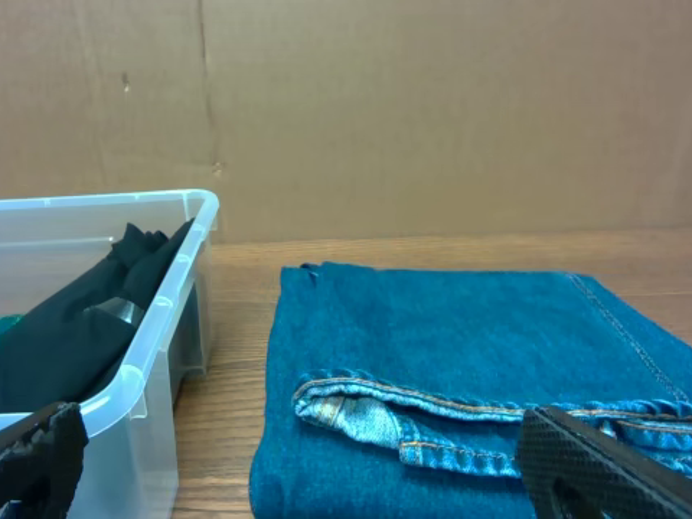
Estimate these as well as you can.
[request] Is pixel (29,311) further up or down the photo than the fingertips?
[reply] up
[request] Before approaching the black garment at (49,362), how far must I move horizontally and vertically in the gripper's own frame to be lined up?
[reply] left by 15.4 centimeters, down by 10.5 centimeters
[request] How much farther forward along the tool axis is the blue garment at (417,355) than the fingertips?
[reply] 20.1 centimeters
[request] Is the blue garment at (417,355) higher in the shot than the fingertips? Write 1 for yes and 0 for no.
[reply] 1
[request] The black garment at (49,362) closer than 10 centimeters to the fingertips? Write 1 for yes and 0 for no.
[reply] 0
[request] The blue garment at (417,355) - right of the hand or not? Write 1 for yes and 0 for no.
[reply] 1
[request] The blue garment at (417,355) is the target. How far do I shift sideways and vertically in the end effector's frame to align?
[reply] right by 8.2 centimeters, down by 12.9 centimeters
